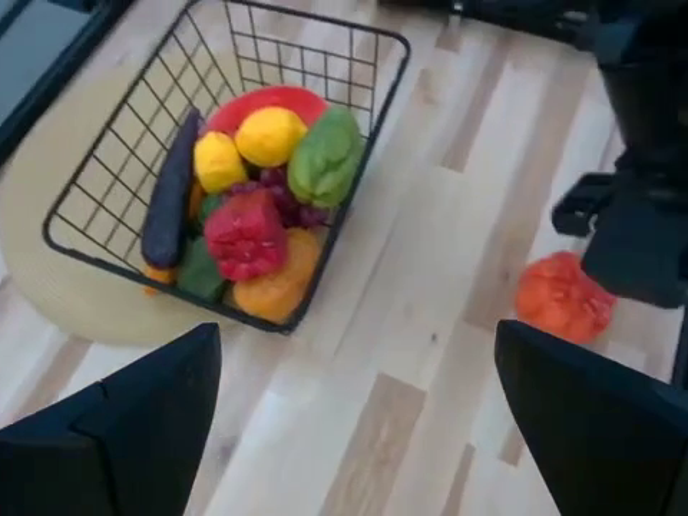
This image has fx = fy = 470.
So if I just push forward from here, do I pass within 4 cm of the red pepper at pixel (245, 234)?
=> No
How far in the gripper's pointing direction does the red pepper at pixel (245, 234) lie beyond the fingertips? Tell me briefly.
=> Something like 25.3 cm.
